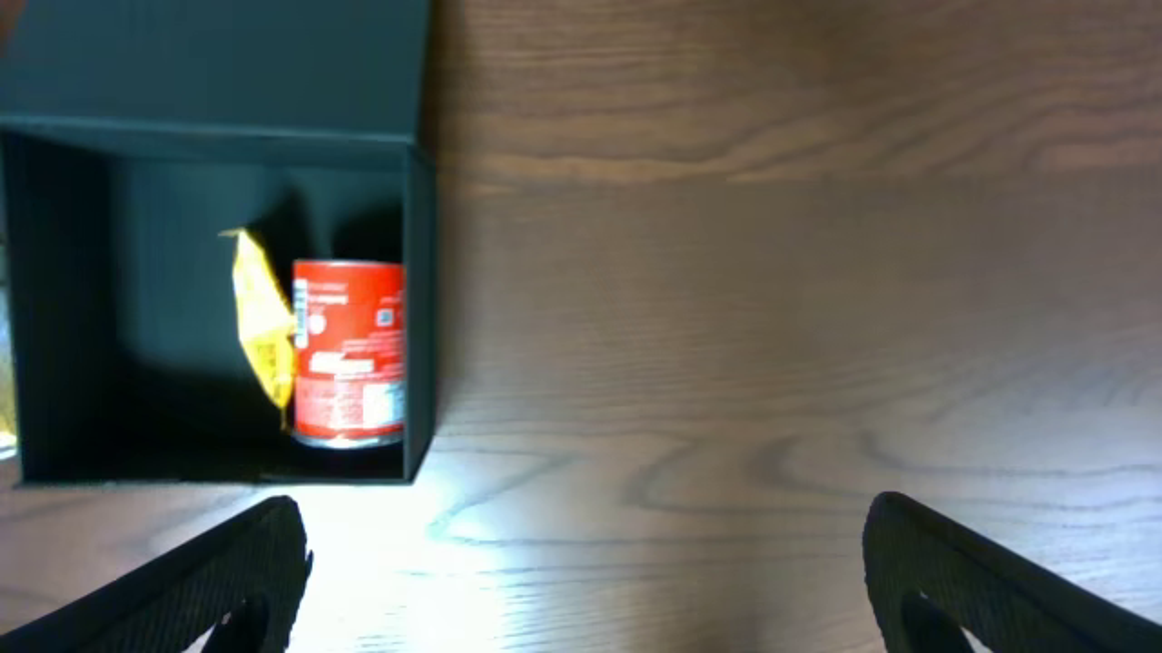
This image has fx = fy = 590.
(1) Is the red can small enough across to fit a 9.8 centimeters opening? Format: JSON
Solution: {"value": true}
